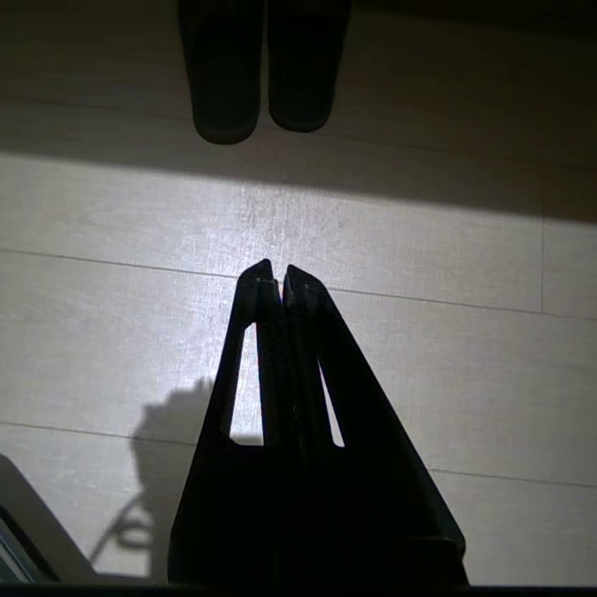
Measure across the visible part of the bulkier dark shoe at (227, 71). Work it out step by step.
Actual size ≈ 9.1 cm
Opposite edges: (186, 71), (259, 71)
Apparent size = 259 - 186 = 73 px
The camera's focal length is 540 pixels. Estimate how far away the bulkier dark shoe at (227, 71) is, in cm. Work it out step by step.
Depth = focal length · actual size / apparent size = 540 · 9.1 / 73 = 67.3 cm
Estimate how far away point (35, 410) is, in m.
0.60
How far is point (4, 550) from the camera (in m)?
0.39
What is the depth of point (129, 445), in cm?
59.7
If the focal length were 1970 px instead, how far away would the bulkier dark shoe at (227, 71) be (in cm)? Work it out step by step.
Depth = focal length · actual size / apparent size = 1970 · 9.1 / 73 = 245.6 cm
